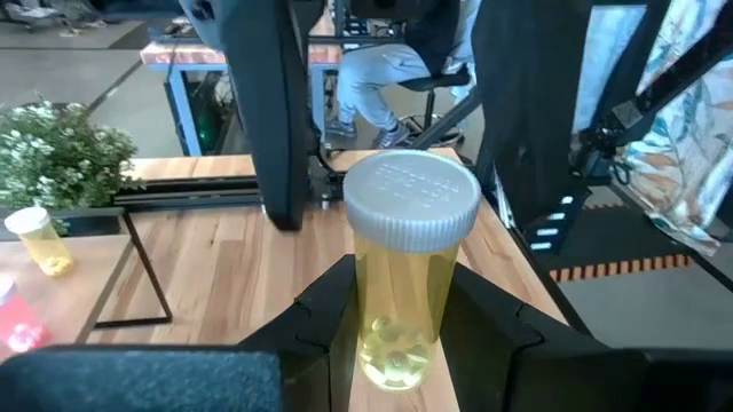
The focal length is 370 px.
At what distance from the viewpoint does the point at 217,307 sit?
19.31 inches

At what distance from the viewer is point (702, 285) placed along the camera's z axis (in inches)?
65.31

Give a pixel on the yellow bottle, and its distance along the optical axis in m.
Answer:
(408, 275), 0.077 m

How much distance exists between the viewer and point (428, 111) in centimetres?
230.4

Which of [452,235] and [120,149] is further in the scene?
[120,149]

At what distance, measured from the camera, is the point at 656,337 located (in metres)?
1.43

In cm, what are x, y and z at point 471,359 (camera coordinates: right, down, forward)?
(2.1, 3.1, 7.6)

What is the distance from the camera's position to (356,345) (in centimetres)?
9.3

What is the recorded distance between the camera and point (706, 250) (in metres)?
1.85

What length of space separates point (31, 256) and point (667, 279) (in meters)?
2.16

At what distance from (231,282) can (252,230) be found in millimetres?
110

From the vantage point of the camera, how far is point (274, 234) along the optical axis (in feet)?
2.00

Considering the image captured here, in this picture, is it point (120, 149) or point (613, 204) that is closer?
point (120, 149)

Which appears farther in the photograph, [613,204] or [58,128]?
[613,204]

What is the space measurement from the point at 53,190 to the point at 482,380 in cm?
56.9

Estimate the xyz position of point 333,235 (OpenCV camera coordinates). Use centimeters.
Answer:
(-5.7, 4.3, 61.2)

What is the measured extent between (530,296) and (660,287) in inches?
61.31

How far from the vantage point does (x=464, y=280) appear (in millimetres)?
86
